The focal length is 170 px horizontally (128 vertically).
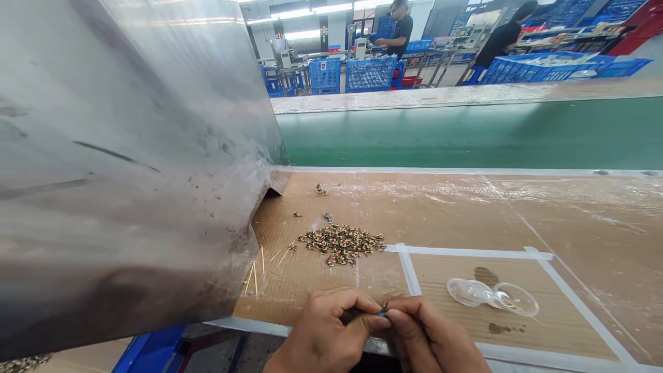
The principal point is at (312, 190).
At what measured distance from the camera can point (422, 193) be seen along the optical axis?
35.7cm

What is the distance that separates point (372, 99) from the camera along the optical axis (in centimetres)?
86.8

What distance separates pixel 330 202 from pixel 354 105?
0.76m

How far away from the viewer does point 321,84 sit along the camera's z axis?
2044mm

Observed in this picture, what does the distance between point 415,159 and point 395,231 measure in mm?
302

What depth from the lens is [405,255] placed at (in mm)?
266

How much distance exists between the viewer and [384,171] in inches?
16.80

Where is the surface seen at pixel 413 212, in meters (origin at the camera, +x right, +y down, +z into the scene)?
(0.197, 0.058, 0.324)

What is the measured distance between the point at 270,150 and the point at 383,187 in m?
0.27

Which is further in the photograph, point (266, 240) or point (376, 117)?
point (376, 117)

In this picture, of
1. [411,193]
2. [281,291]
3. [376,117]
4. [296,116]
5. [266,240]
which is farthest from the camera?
[296,116]

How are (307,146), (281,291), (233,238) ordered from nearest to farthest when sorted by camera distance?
(233,238) < (281,291) < (307,146)

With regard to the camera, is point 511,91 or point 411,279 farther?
point 511,91

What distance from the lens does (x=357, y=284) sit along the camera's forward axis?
0.24 metres

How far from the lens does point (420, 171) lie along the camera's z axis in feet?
1.37

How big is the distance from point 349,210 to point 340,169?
0.16m

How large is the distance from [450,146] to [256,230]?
2.042 ft

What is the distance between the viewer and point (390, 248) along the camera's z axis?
276mm

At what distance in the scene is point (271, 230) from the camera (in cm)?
32.6

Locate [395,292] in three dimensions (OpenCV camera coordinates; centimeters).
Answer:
(11.7, 19.1, 23.2)

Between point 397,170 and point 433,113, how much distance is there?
1.736ft

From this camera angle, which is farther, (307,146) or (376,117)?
(376,117)

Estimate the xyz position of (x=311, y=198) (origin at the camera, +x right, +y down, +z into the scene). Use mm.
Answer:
(-2, 27, 374)
